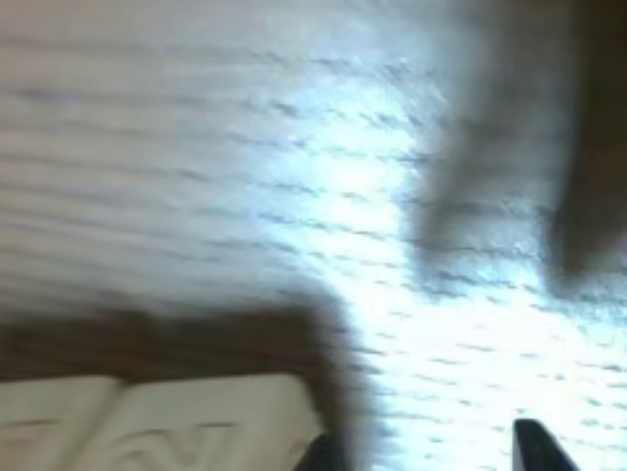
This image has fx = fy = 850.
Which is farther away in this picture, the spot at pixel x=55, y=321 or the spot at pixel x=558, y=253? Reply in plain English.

Comparing how far the spot at pixel x=55, y=321 and the spot at pixel x=558, y=253 are from the camera, the farther is the spot at pixel x=55, y=321.

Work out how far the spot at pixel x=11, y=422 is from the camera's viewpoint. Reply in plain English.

Along the camera's viewing axis, the spot at pixel x=11, y=422 is 13.4 centimetres out.

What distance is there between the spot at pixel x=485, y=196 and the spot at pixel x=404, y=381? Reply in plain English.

The estimated distance from the spot at pixel x=404, y=381 to the spot at pixel x=485, y=196 is 3.3 centimetres.

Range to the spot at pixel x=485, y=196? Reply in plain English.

The z-distance from the camera to the spot at pixel x=485, y=196 is 10.0 centimetres.

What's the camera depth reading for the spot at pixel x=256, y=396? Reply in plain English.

Along the camera's viewing axis, the spot at pixel x=256, y=396 is 12.3 centimetres out.

